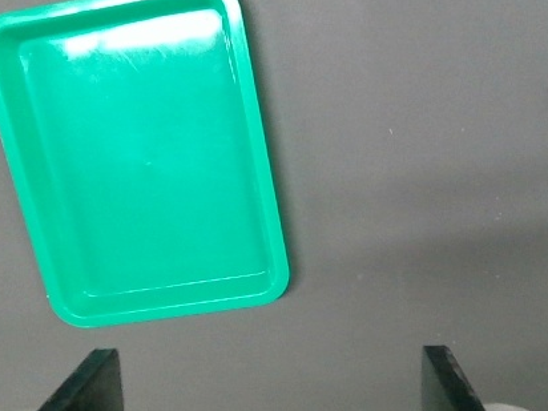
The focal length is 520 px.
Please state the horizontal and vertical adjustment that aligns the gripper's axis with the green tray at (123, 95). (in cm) Left by 17.8 cm / up by 12.4 cm.
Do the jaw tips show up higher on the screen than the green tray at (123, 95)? No.
